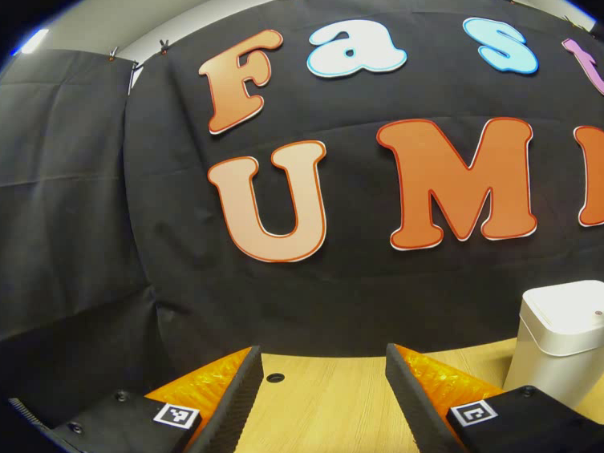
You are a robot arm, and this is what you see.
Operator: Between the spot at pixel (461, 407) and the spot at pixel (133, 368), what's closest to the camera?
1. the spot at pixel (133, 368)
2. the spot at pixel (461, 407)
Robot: 2.
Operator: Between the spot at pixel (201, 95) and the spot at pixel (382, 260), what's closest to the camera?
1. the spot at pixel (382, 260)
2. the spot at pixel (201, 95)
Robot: 1.
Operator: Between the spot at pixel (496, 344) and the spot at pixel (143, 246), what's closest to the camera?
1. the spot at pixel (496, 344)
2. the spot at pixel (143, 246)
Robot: 1.
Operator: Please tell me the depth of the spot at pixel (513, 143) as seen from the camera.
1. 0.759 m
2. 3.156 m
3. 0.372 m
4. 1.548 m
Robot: 3.
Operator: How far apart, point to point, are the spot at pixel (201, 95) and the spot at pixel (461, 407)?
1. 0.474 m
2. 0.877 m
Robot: 2.
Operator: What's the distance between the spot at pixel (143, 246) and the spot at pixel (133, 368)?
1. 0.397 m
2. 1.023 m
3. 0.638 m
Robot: 1.
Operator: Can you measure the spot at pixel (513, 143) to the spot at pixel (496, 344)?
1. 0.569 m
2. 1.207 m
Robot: 1.
